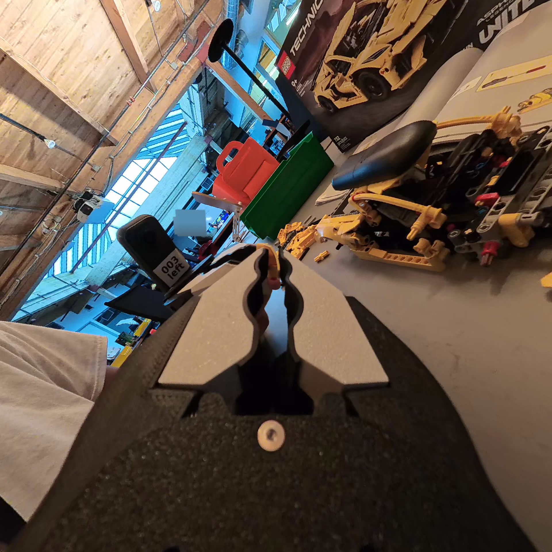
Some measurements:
### How far away from the viewer does point (185, 67) sit?
4.36 meters

### Find the depth of point (64, 212).
4.20 meters

### Of point (203, 19) and point (306, 158), is the latter farther from the camera? (Y/N)
N

### Find the depth of point (167, 40).
4.02 meters

### How far from the camera would you say point (162, 35) is?
3.88 meters

### What's the camera's distance to point (194, 291)?
0.19 meters

### How far apart are point (167, 40) and point (64, 212) in real space, point to point?
3.53 meters

